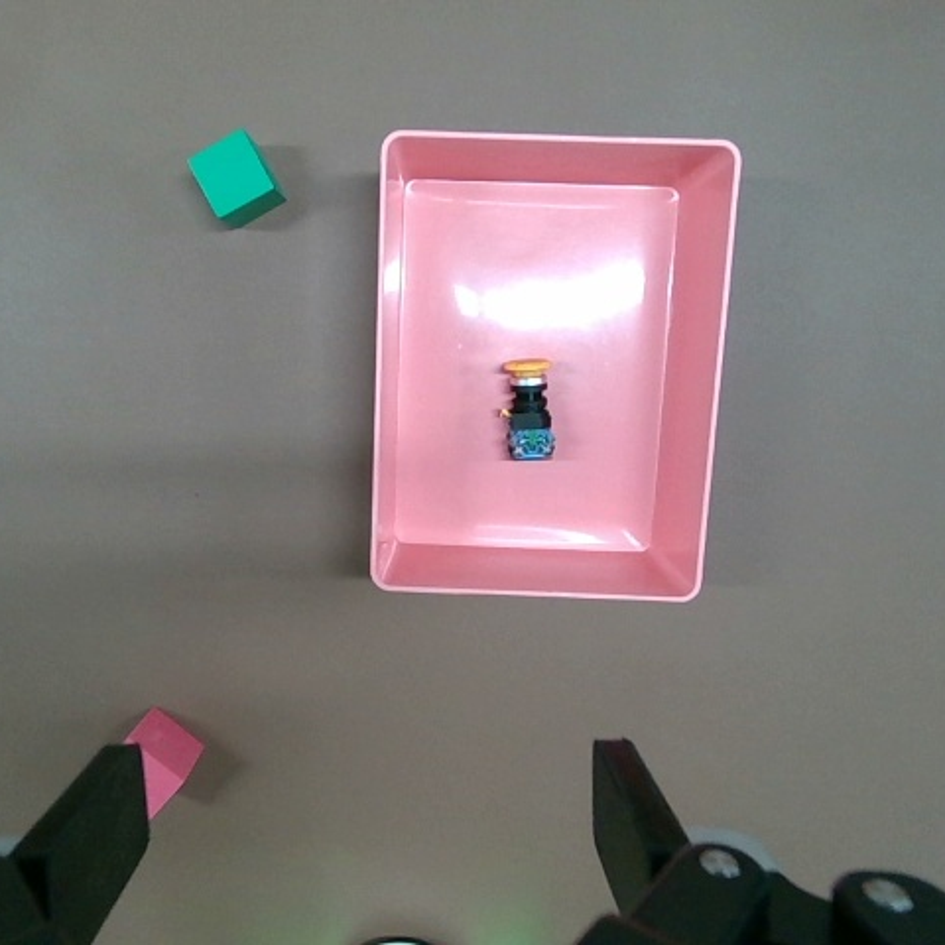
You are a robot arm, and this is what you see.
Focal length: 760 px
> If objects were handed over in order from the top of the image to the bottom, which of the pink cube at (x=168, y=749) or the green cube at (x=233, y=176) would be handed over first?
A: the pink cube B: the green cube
B
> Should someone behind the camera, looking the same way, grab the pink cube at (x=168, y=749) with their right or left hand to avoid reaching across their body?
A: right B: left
B
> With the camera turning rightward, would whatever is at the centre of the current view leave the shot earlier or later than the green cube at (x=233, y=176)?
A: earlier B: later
B
